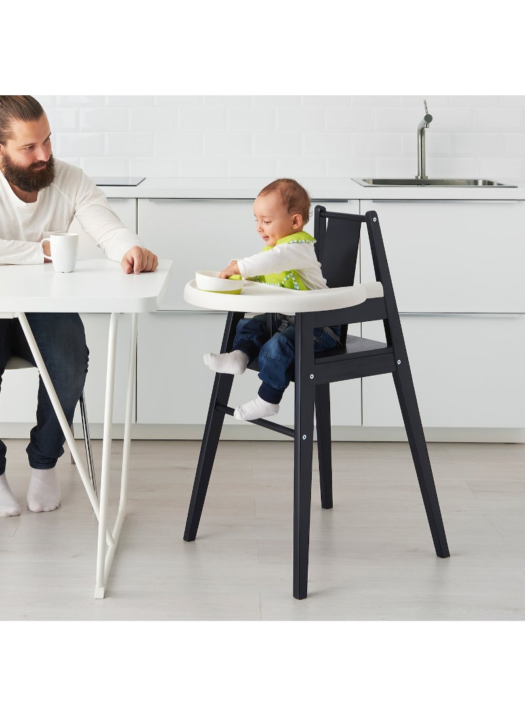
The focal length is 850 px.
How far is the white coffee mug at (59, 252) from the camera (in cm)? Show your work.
Edges: (60, 232), (60, 273)
Physical span ≈ 10.4 cm
Span in the image = 273 - 232 = 41 px
Distance = focal length × physical span / span in the image = 850 × 10.4 / 41 = 215.6 cm
